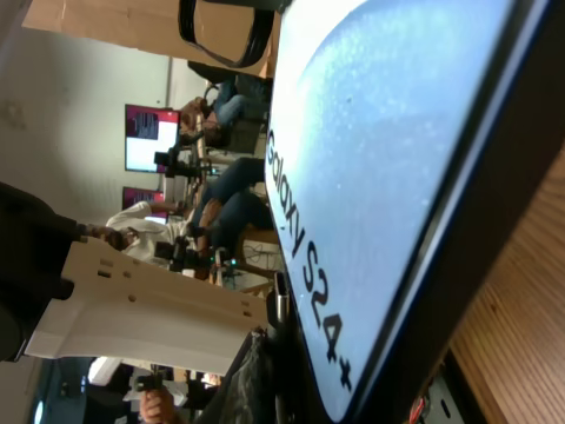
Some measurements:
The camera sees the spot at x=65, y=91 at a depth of 11.6 ft.
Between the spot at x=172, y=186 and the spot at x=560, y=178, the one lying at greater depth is the spot at x=172, y=186.
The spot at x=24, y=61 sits 11.1 ft from the camera.
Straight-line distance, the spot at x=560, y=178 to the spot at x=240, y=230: 6.0 ft.
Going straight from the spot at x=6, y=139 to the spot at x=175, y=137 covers 5.5 ft.
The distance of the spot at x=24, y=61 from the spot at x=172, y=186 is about 5.8 ft.
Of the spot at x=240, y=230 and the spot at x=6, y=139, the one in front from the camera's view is the spot at x=240, y=230.
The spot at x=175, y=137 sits 10.9 ft from the camera.
